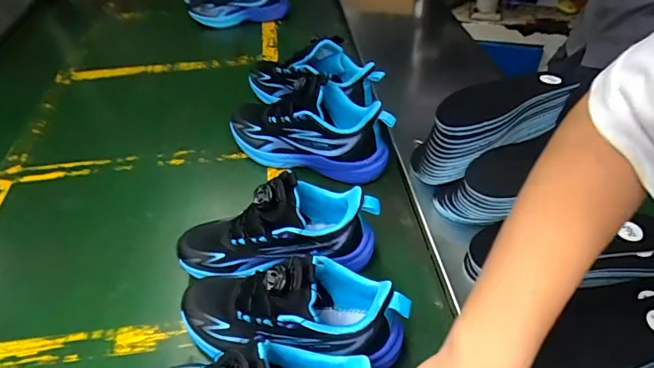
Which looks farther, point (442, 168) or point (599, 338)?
point (442, 168)

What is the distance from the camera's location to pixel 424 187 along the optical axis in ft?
1.865

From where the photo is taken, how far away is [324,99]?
0.627 meters

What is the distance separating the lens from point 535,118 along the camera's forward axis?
0.577m

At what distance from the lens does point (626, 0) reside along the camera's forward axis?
821 millimetres

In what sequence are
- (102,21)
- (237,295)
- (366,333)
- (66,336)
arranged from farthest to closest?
(102,21) → (66,336) → (237,295) → (366,333)

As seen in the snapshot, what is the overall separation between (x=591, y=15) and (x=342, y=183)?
0.644m

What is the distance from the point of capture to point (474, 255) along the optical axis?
0.477 meters

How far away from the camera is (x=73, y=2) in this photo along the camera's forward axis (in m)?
1.449

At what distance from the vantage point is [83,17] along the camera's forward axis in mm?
1475

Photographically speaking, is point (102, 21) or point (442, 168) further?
point (102, 21)

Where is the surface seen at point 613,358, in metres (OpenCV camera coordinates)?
(0.263, 0.160, 0.398)

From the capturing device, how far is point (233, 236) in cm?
48.0

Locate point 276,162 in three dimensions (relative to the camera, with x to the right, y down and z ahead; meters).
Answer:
(-0.077, -0.033, 0.655)

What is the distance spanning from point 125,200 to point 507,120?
0.537 metres

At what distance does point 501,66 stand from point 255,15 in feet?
2.524

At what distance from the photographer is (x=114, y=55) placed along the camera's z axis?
1.576 meters

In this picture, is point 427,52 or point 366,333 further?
point 427,52

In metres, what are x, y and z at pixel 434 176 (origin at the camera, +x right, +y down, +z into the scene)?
(0.135, -0.010, 0.543)

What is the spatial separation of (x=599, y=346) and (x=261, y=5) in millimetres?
1018

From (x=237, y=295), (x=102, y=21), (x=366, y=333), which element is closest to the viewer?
(x=366, y=333)

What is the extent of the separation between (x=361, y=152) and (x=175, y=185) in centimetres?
28.4

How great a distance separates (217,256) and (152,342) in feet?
0.374
